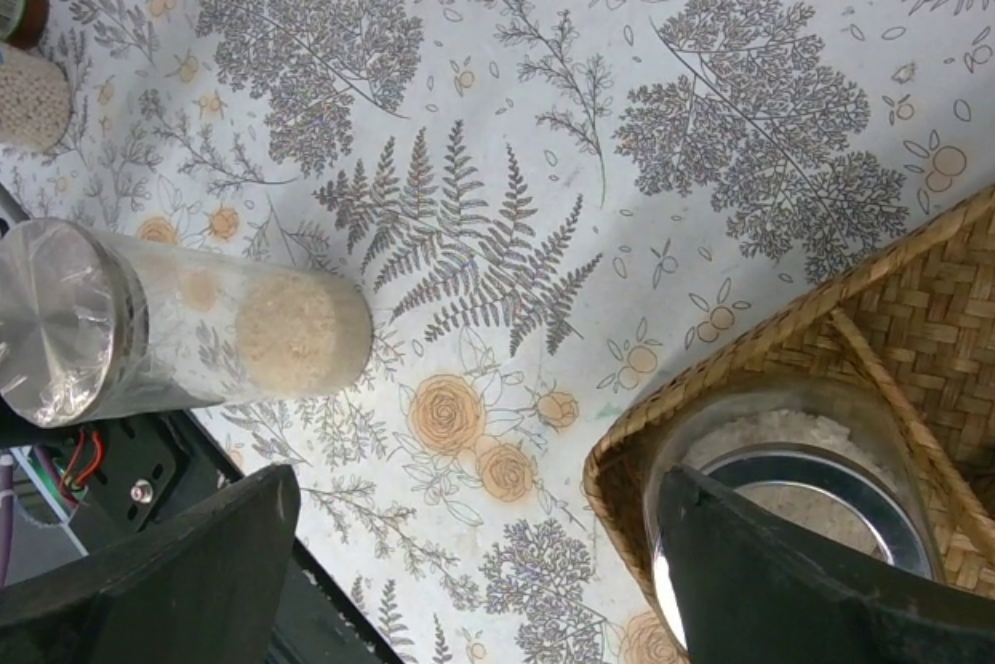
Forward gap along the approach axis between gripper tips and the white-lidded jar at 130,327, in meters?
0.076 m
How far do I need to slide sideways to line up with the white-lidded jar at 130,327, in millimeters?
left 111 mm
